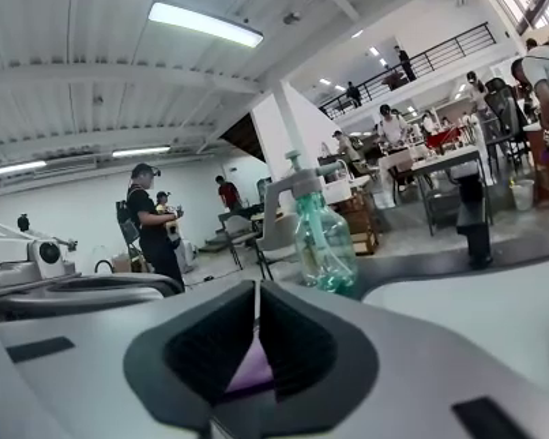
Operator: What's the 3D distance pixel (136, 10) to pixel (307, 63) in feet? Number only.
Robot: 7.7
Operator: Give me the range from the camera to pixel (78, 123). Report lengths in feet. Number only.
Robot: 7.1
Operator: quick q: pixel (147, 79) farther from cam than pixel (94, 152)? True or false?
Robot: false
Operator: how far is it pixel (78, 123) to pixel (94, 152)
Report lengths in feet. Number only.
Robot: 4.1
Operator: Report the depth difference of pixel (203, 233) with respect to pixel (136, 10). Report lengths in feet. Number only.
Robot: 12.7
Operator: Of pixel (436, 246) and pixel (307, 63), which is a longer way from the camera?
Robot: pixel (307, 63)
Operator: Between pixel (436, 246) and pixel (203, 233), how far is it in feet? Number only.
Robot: 14.7
